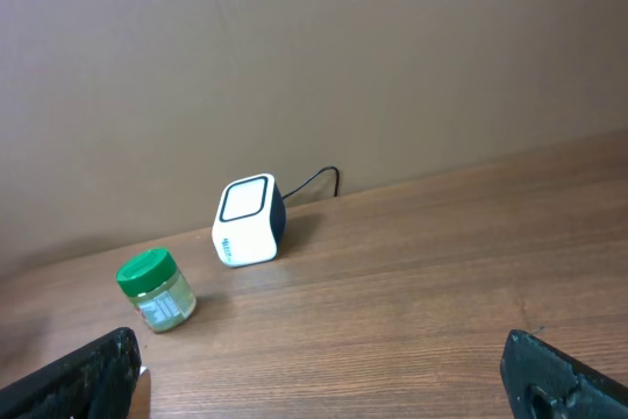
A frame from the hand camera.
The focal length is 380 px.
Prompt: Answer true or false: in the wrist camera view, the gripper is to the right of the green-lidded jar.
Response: True

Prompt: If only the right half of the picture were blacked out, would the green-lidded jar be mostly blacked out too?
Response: No

